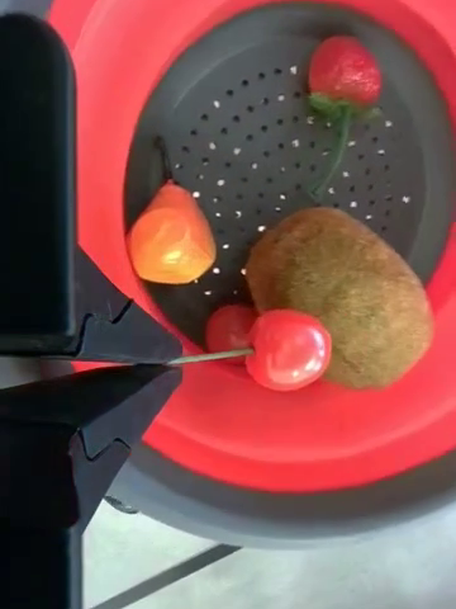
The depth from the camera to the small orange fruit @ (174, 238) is 0.144 m.
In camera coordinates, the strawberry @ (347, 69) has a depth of 0.147 m.
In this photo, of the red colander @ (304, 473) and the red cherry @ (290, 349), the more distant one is the red colander.
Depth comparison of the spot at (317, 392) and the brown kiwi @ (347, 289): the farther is the spot at (317, 392).
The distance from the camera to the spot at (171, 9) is 0.118 m.
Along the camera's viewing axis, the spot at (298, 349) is 0.111 m out.
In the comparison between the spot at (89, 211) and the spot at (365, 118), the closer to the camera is the spot at (89, 211).
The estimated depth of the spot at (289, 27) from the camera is 0.150 m.
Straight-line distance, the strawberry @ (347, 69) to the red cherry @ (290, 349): 0.103 m.
